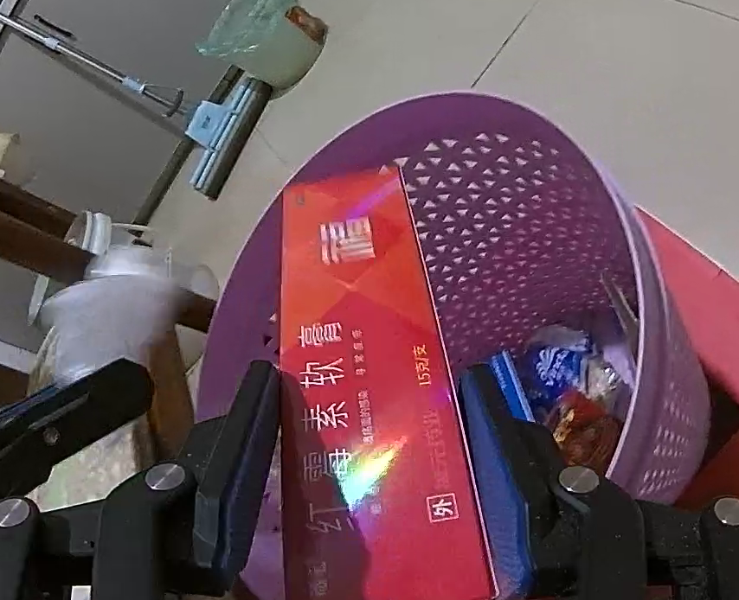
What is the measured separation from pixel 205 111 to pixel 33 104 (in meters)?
0.561

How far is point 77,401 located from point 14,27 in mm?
1488

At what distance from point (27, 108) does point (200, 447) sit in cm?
160.8

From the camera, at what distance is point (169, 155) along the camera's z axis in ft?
5.121

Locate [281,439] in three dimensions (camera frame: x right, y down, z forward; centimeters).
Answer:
(-1.9, 3.1, 11.5)

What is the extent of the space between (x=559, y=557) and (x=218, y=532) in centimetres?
5.1

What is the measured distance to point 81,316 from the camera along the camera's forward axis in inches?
5.84

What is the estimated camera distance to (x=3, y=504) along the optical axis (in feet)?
0.221

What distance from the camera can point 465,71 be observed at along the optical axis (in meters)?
0.832

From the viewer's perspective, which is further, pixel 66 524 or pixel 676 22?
pixel 676 22

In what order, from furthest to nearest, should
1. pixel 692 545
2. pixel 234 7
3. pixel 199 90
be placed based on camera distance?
pixel 199 90
pixel 234 7
pixel 692 545

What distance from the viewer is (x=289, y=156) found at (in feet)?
3.753

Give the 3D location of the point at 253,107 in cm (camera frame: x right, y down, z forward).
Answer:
(-30.2, -49.5, 129.5)

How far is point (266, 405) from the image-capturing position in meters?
0.107

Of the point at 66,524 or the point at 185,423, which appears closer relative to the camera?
the point at 66,524

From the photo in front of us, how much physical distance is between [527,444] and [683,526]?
3.3 cm

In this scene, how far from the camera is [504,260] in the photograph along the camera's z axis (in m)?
0.316

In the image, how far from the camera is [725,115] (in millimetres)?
495

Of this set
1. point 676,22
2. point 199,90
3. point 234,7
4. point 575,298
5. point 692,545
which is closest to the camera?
point 692,545

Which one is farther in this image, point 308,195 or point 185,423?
point 185,423

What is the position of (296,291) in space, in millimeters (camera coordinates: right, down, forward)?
(-19, -2, 140)

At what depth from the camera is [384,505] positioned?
0.103m

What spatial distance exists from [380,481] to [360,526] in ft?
0.035
